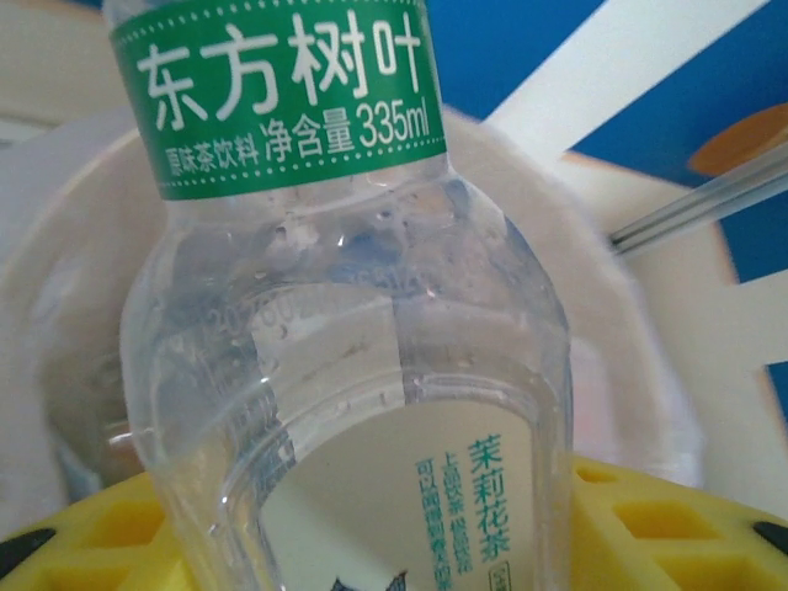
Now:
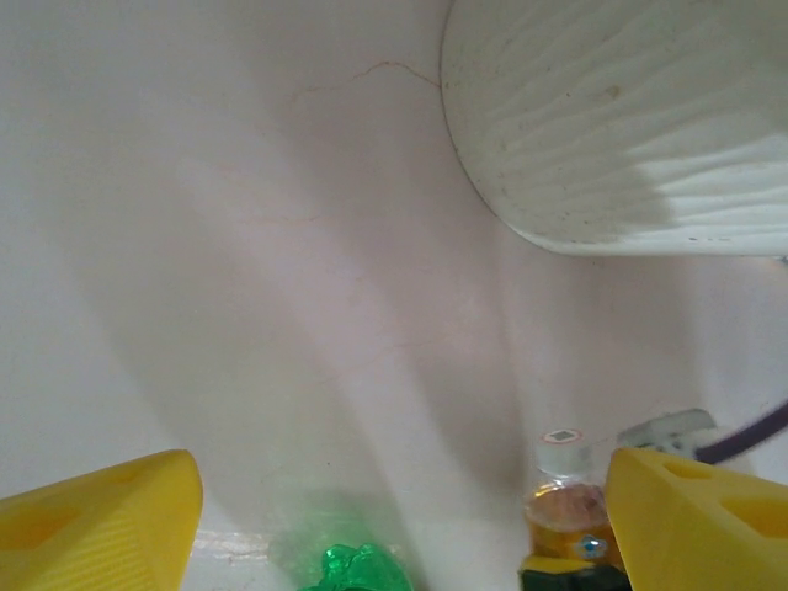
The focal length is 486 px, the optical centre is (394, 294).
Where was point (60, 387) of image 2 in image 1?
out of view
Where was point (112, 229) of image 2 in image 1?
out of view
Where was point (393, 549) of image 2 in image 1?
out of view
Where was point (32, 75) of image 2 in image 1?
out of view
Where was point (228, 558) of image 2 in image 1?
out of view
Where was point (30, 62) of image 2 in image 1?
out of view
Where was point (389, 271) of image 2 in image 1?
out of view
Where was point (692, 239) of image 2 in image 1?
out of view
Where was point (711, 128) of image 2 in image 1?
out of view
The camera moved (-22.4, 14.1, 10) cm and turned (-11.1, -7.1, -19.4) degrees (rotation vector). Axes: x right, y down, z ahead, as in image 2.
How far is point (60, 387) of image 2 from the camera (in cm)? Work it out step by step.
Same point in image 1: out of view, so can't triangulate
Estimated depth ≈ 21.8 cm
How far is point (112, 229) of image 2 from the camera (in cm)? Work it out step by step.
Same point in image 1: out of view, so can't triangulate
Estimated depth ≈ 22.6 cm
